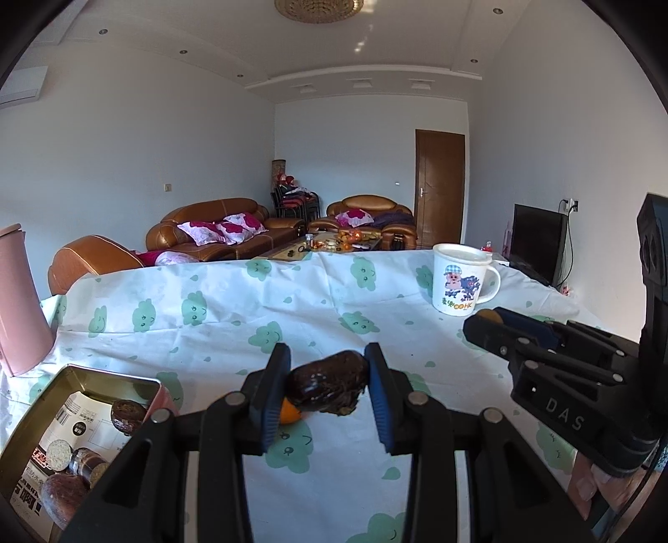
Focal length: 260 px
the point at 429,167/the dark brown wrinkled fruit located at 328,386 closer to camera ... the dark brown wrinkled fruit located at 328,386
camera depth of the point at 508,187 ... 2.3 m
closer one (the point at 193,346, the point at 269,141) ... the point at 193,346
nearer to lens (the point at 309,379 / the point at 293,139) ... the point at 309,379
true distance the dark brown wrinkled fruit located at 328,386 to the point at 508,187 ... 3.3 m
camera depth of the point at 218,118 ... 2.8 m
